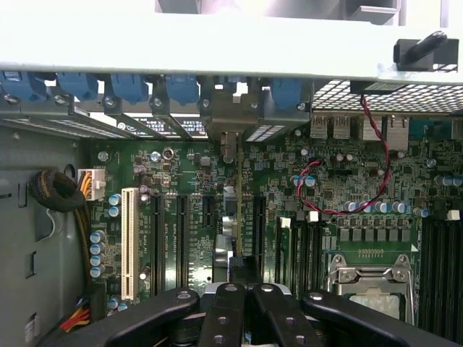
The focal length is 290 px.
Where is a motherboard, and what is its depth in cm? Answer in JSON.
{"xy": [187, 196], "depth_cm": 22.3}
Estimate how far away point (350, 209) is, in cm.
23.0
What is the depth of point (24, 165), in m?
0.162
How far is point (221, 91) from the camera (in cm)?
11.8
